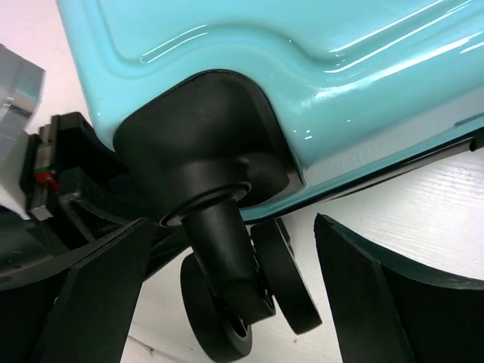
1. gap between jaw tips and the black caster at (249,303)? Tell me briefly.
It's 3.9 centimeters.
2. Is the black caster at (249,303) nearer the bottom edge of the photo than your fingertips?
Yes.
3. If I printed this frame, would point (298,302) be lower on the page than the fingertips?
Yes.
